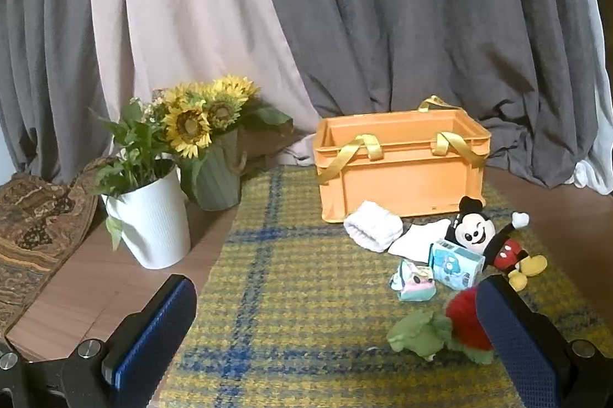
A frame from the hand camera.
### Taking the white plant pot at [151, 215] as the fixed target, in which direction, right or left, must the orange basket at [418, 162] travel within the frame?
Left

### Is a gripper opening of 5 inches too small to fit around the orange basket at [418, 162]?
Yes

